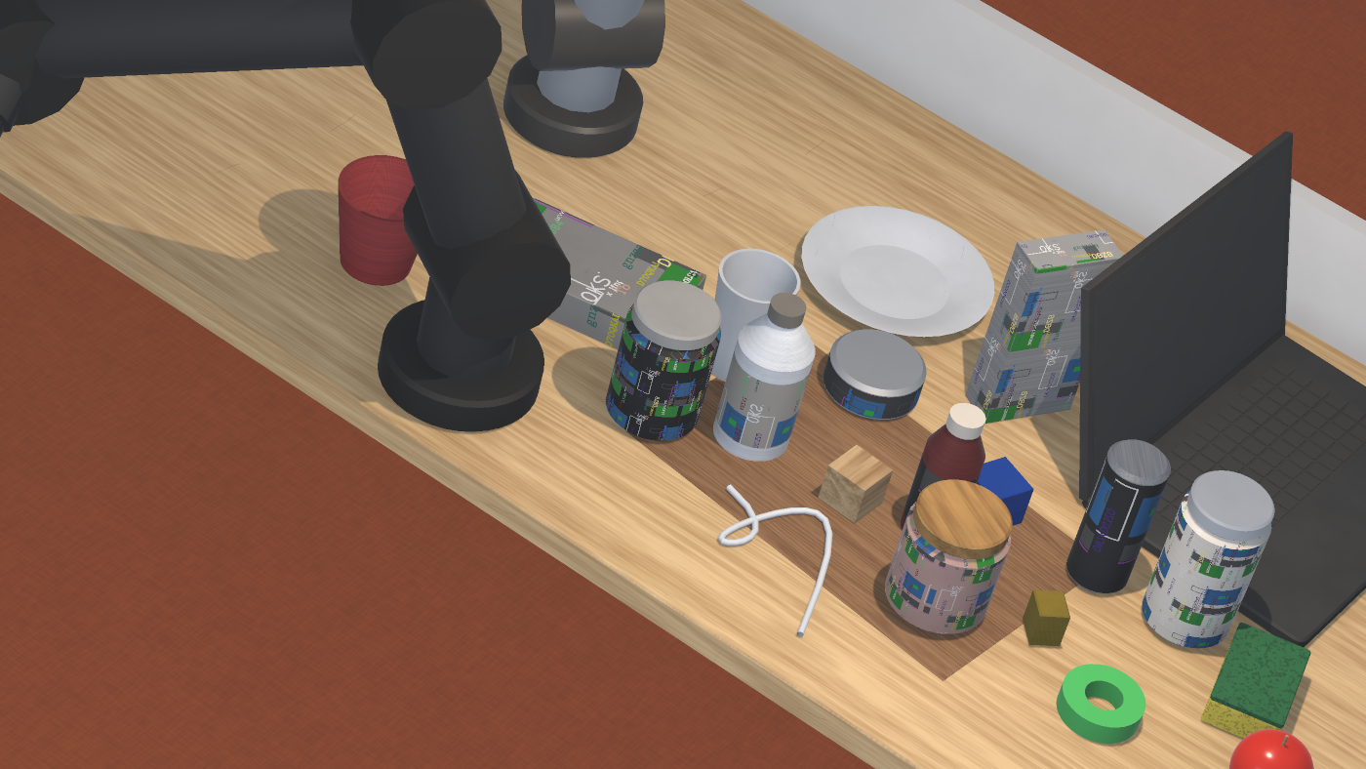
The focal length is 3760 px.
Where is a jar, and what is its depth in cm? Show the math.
Location: (1208, 559)
Edge pixels: (1172, 643), (1243, 475)
Span in pixels = √((1243 − 1172)² + (643 − 475)²) = 182 px
Real span ≈ 15.2 cm
Depth = focal length × real span / span in pixels = 3760 × 15.2 / 182 = 314.0 cm
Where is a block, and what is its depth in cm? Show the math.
Location: (1046, 618)
Edge pixels: (1044, 645), (1047, 591)
Span in pixels = √((1047 − 1044)² + (645 − 591)²) = 54 px
Real span ≈ 4.5 cm
Depth = focal length × real span / span in pixels = 3760 × 4.5 / 54 = 313.3 cm
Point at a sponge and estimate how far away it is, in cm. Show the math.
Location: (1256, 682)
Edge pixels: (1219, 671), (1293, 700)
Span in pixels = √((1293 − 1219)² + (700 − 671)²) = 79 px
Real span ≈ 6.3 cm
Depth = focal length × real span / span in pixels = 3760 × 6.3 / 79 = 299.8 cm
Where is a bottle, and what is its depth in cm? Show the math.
Location: (766, 382)
Edge pixels: (730, 365), (805, 387)
Span in pixels = √((805 − 730)² + (387 − 365)²) = 78 px
Real span ≈ 6.4 cm
Depth = focal length × real span / span in pixels = 3760 × 6.4 / 78 = 308.5 cm
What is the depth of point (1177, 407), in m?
3.270
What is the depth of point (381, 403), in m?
3.113
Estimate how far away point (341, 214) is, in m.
3.190
